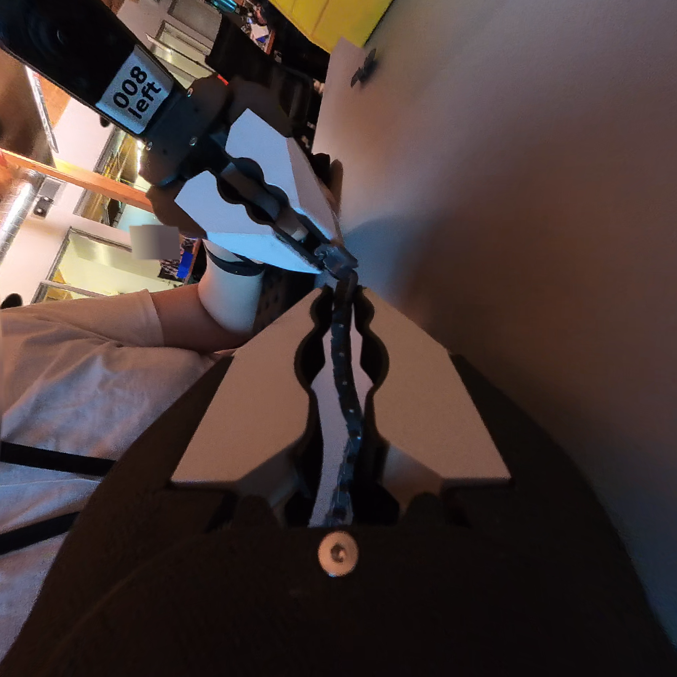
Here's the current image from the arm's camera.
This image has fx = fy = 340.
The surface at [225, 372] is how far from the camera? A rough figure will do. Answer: 9 centimeters
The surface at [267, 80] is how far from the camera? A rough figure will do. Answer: 210 centimeters
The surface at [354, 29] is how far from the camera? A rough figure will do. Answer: 31 centimeters
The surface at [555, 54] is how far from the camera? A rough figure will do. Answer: 12 centimeters
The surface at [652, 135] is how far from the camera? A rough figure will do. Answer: 9 centimeters
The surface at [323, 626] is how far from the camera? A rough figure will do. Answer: 5 centimeters
